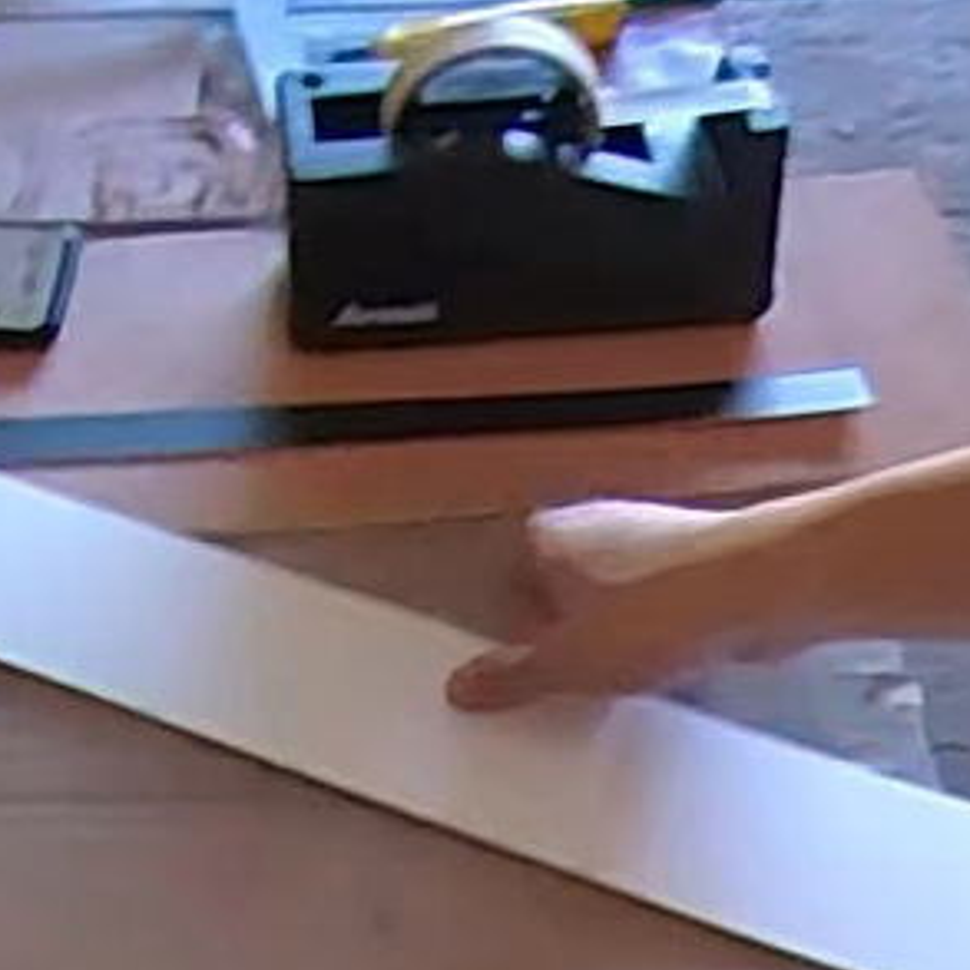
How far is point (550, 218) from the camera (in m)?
0.727
